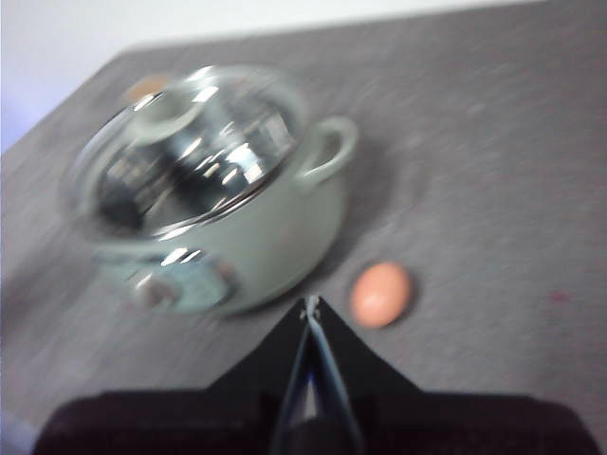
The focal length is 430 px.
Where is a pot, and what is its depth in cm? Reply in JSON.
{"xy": [256, 237], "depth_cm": 33.2}
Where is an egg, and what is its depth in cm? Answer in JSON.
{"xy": [381, 294], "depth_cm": 35.0}
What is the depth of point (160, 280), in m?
0.33
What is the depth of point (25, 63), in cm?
116.8
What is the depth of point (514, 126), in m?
0.48
